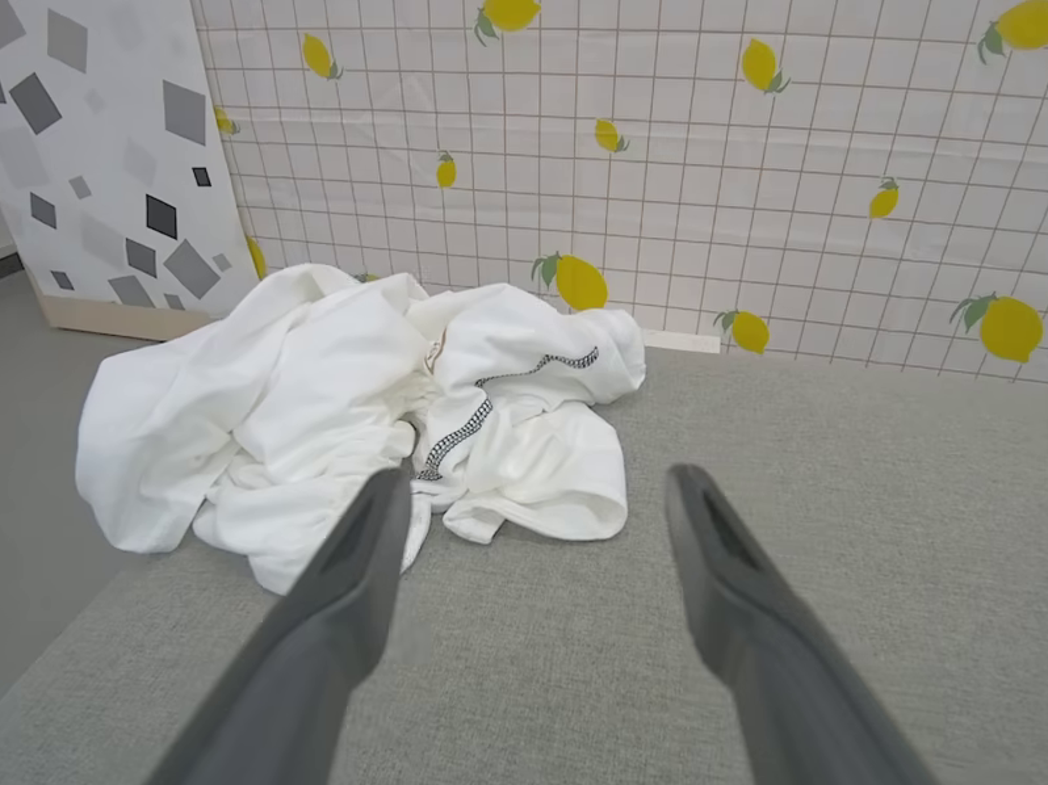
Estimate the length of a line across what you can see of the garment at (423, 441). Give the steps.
Real size ≈ 26.4 cm
Edges: (84, 405), (623, 463)
Size in pixels = √((623 - 84)² + (463 - 405)²) = 542 px
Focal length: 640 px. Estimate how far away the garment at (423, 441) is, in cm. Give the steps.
Distance = focal length · real size / size in pixels = 640 · 26.4 / 542 = 31.2 cm
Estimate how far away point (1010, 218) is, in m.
0.771
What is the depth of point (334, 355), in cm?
31.8
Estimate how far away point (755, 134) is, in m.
0.797
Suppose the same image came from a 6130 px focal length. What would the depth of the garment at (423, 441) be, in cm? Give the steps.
Distance = focal length · real size / size in pixels = 6130 · 26.4 / 542 = 298.6 cm
